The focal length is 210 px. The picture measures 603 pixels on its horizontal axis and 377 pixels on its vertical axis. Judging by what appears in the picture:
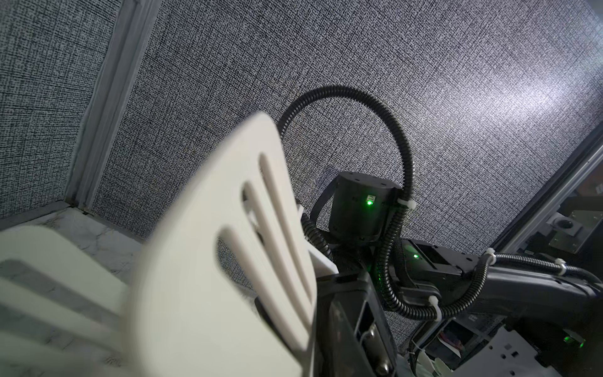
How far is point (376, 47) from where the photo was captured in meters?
0.451

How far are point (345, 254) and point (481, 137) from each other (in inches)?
20.77

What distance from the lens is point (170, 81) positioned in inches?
17.81

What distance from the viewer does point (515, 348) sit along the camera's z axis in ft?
0.944

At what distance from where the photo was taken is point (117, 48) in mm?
409

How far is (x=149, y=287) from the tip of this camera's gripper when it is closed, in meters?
0.072

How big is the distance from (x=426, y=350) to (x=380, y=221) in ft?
2.417

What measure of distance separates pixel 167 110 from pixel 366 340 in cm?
55.5

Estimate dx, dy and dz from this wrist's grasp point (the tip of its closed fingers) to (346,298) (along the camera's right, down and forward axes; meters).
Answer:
(0.023, 0.011, 0.038)

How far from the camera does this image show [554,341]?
25.9 cm

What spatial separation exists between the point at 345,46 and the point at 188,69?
33.7 centimetres

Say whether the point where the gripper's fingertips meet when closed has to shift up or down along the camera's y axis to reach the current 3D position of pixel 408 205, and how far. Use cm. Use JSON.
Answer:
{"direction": "up", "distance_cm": 4.1}

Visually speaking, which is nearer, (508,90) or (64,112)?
(64,112)

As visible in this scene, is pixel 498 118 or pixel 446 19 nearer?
pixel 446 19

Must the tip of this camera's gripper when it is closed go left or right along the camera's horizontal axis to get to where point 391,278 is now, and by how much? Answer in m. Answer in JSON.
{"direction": "right", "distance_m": 0.074}

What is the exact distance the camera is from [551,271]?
237 mm

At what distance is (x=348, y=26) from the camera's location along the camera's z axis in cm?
43.9

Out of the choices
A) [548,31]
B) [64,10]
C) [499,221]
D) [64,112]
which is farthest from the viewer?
[499,221]

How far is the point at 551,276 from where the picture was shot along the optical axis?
232 millimetres

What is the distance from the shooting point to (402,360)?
0.673 metres

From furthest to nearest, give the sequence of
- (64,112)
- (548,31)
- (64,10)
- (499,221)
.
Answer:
(499,221) → (548,31) → (64,112) → (64,10)

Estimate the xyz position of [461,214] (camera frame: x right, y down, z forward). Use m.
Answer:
(0.408, 0.054, 0.572)

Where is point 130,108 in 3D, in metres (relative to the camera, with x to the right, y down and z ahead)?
(-0.398, -0.174, 0.464)

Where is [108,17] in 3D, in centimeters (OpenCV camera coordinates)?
(-36.5, -29.5, 38.1)

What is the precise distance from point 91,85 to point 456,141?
0.800 m

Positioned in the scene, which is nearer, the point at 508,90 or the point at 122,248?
the point at 122,248

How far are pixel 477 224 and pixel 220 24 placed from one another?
2.534 ft
